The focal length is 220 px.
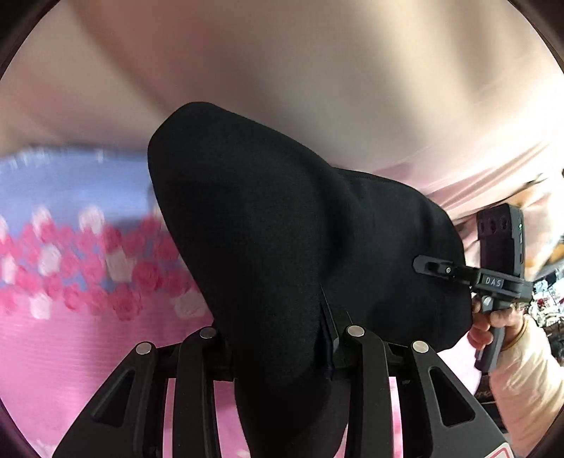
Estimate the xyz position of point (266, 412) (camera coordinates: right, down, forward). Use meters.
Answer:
(-0.007, 0.079, 0.074)

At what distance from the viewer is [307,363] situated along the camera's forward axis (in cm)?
8.3

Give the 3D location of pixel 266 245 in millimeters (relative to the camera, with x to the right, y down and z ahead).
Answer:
(-7, 4, 99)

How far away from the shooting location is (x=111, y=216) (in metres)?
0.17

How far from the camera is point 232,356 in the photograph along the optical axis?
8.1 cm

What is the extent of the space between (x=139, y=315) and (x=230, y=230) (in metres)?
0.14

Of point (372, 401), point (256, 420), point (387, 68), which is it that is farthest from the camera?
point (387, 68)

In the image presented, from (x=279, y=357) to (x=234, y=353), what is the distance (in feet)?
0.06

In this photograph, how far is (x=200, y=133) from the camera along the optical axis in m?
0.10

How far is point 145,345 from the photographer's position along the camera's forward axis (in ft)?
0.23

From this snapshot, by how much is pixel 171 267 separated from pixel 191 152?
133 mm

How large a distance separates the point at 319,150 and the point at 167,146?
202 mm

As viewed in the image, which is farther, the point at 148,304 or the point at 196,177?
the point at 148,304

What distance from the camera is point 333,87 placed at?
6.52 inches

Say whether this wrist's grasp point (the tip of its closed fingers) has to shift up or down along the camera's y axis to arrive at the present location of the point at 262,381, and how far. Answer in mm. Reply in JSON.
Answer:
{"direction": "down", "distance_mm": 27}

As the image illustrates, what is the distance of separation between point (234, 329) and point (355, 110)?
224 mm

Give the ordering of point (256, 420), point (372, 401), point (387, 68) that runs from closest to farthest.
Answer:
point (372, 401), point (256, 420), point (387, 68)

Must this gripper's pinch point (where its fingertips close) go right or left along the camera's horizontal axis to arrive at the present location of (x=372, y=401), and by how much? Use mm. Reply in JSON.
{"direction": "right", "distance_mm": 24}

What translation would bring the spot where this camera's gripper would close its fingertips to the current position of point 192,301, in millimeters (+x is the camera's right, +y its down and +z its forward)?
(-86, 29, 61)

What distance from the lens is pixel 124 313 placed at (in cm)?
14.6

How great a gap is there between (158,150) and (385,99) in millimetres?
211

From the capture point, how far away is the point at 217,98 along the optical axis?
0.545ft

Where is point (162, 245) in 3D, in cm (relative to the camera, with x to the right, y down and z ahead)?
(-11.8, 1.0, 19.3)

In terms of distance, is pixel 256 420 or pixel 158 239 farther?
pixel 158 239

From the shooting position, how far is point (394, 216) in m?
0.19

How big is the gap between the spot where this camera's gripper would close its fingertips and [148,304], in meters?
0.13

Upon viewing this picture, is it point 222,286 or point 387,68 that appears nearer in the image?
point 222,286
